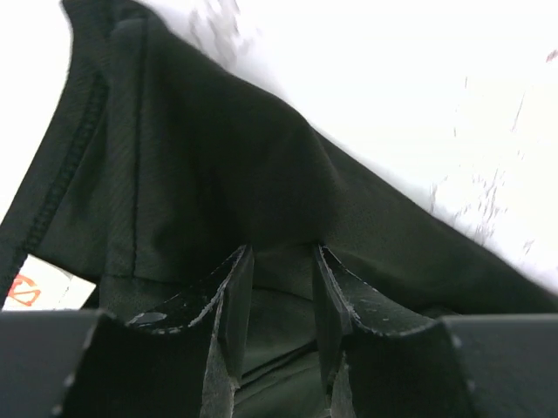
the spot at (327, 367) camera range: 9.9 cm
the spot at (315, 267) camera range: 13.5 cm
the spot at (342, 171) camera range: 14.9 cm
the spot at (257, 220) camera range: 14.1 cm
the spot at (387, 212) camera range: 16.0 cm
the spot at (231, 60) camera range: 12.7 cm
